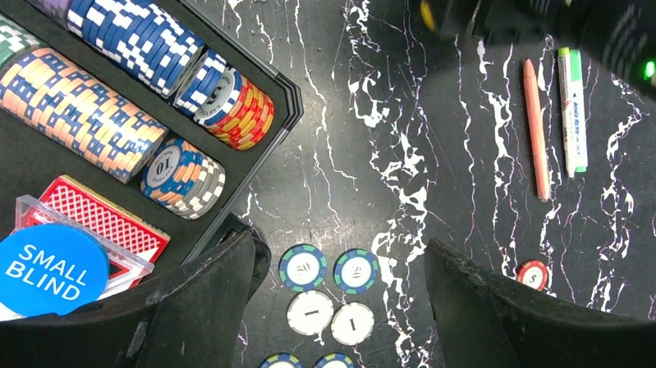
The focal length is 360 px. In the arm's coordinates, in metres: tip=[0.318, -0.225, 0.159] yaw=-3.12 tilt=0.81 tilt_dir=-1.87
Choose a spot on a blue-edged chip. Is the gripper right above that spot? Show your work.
Blue-edged chip: at (303, 261)
Where the gripper would land: (281, 201)
Offset right in the picture ≈ 0.018 m
Offset up in the picture ≈ -0.051 m
Picture right, in the arm's axes = (cos(yaw), sin(yaw)) = (cos(-3.12), sin(-3.12)) = (-1.000, -0.022)
Picture up, in the arm's axes = (-sin(yaw), cos(yaw)) = (0.022, -1.000)
Move = offset right × picture right + offset up × picture up = 0.018 × (-1.000, -0.022) + (-0.051) × (0.022, -1.000) = (-0.019, 0.051) m
New position = tip + move = (0.318, -0.225) + (-0.019, 0.051) = (0.299, -0.174) m
Distance to move = √((-0.019)² + 0.051²) = 0.054 m
Lined up (within 0.02 m)? 0.054 ≥ 0.02, so no
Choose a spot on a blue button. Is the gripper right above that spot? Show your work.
Blue button: at (54, 260)
Where the gripper would land: (281, 201)
Offset right in the picture ≈ -0.125 m
Offset up in the picture ≈ -0.016 m
Picture right, in the arm's axes = (cos(yaw), sin(yaw)) = (cos(-3.12), sin(-3.12)) = (-1.000, -0.022)
Picture up, in the arm's axes = (-sin(yaw), cos(yaw)) = (0.022, -1.000)
Move = offset right × picture right + offset up × picture up = -0.125 × (-1.000, -0.022) + (-0.016) × (0.022, -1.000) = (0.125, 0.019) m
New position = tip + move = (0.318, -0.225) + (0.125, 0.019) = (0.443, -0.206) m
Distance to move = √(0.125² + 0.019²) = 0.126 m
Lined up (within 0.02 m)? 0.126 ≥ 0.02, so no
